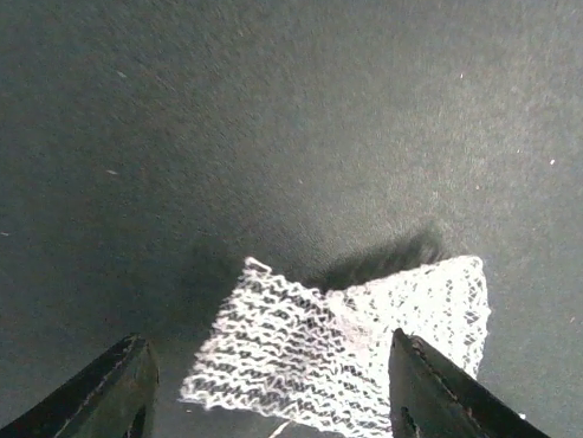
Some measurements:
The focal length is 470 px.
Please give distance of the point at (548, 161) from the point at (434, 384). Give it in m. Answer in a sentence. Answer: The Euclidean distance from the point at (548, 161) to the point at (434, 384) measures 0.069 meters.
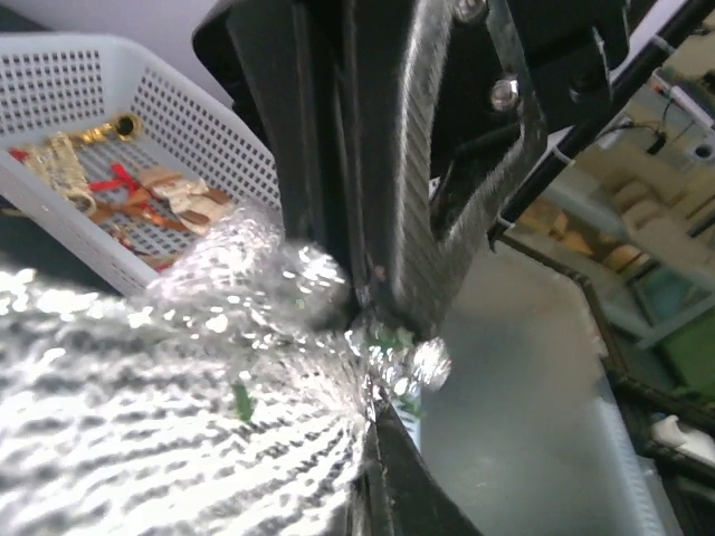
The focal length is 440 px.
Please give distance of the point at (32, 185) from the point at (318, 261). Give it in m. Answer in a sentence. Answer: The Euclidean distance from the point at (32, 185) to the point at (318, 261) measures 0.382 meters.
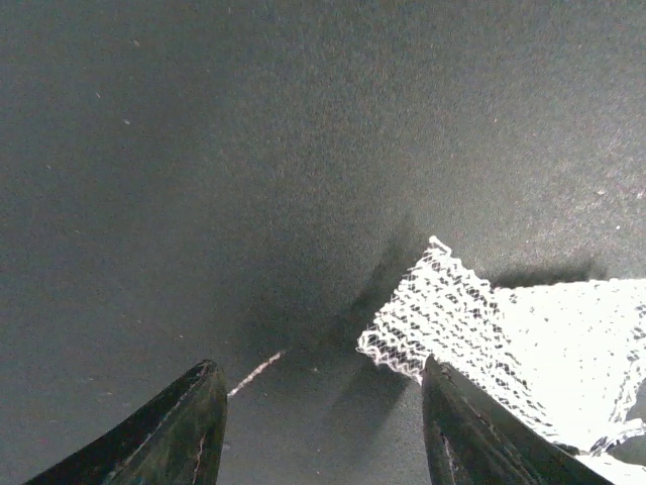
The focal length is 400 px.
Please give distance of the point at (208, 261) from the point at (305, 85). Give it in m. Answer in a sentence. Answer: The Euclidean distance from the point at (208, 261) to the point at (305, 85) measures 0.052 meters.
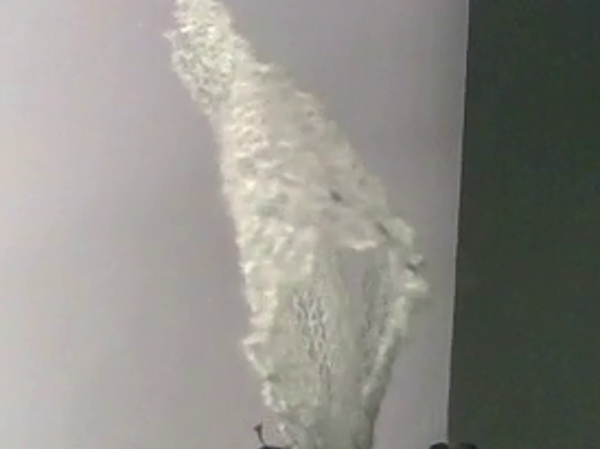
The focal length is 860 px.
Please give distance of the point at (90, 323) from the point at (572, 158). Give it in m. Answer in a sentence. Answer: The Euclidean distance from the point at (90, 323) to the point at (572, 158) measures 0.308 meters.
